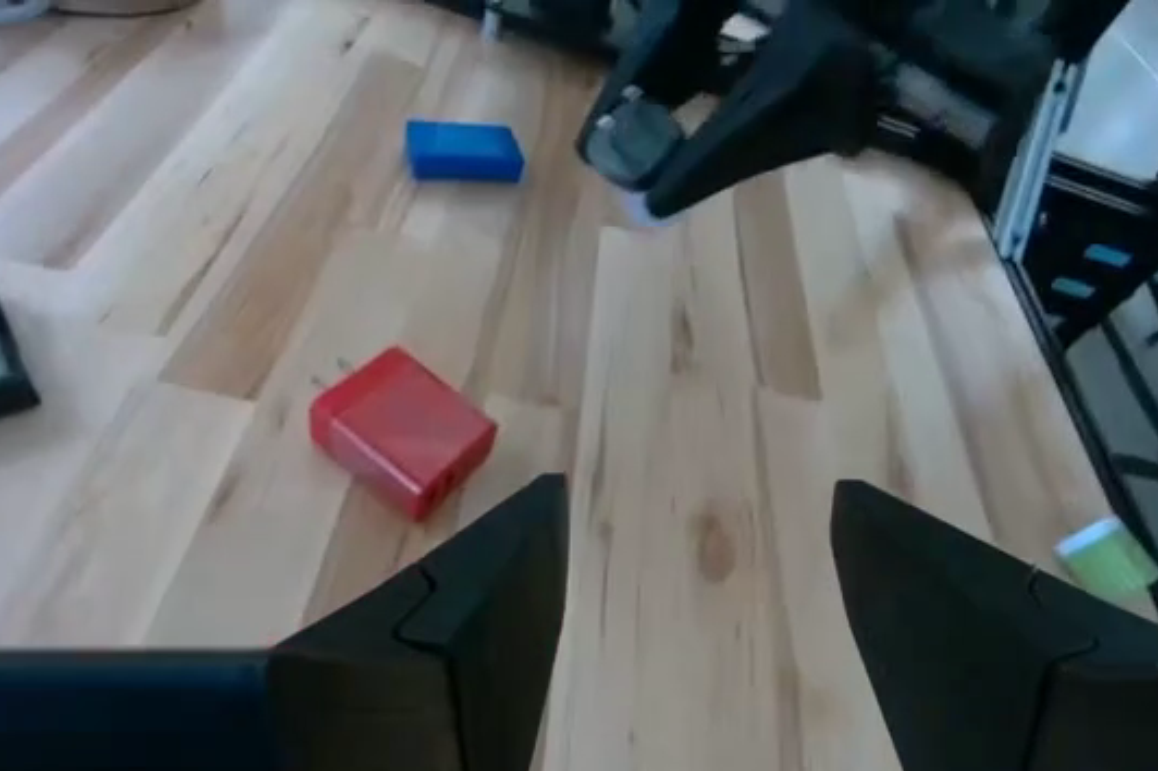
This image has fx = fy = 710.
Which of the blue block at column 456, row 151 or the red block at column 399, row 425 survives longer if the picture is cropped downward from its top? The red block.
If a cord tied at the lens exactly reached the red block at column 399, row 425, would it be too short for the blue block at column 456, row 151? Yes.
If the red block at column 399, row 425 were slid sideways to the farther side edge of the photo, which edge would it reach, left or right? Right.
